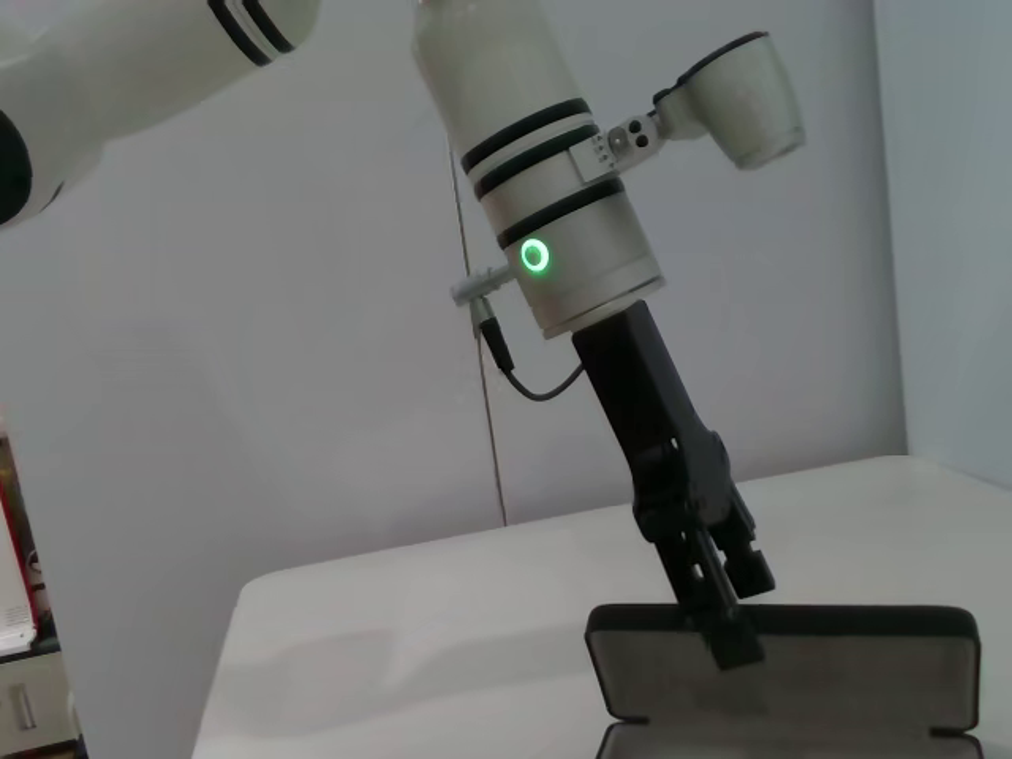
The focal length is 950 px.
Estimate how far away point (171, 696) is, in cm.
79.5
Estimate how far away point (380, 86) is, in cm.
72.5
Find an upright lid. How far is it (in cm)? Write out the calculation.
Pixel: (789, 660)
Edge pixels: (598, 678), (977, 682)
Size in pixels = √((977 - 598)² + (682 - 678)²) = 379 px
Actual size ≈ 16.0 cm
Depth = focal length · actual size / size in pixels = 950 · 16.0 / 379 = 40.1 cm
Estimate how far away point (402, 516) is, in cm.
79.5
